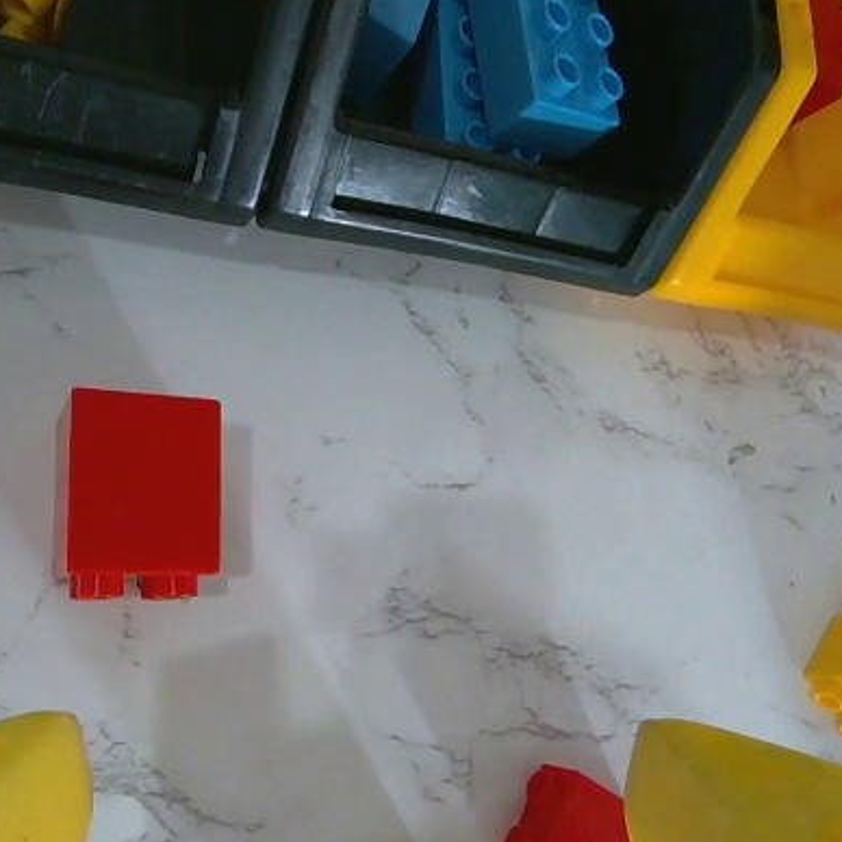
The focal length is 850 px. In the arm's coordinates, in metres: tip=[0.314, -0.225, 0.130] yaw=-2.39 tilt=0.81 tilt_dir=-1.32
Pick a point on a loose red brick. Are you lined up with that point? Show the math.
Loose red brick: at (142, 493)
Where the gripper would land, going straight down: (135, 697)
Gap right in the picture ≈ -0.007 m
Gap up in the picture ≈ 0.044 m
Picture right, in the arm's axes = (cos(yaw), sin(yaw)) = (cos(-2.39), sin(-2.39)) = (-0.731, -0.683)
Picture up, in the arm's axes = (-sin(yaw), cos(yaw)) = (0.683, -0.731)
Move = gap right * picture right + gap up * picture up = -0.007 * (-0.731, -0.683) + 0.044 * (0.683, -0.731) = (0.035, -0.027) m
Target = tip + move = (0.314, -0.225) + (0.035, -0.027) = (0.349, -0.252) m
Length of the move = sqrt(0.035^2 + (-0.027)^2) = 0.044 m
Lined up (within 0.02 m)? 0.044 >= 0.02, so no
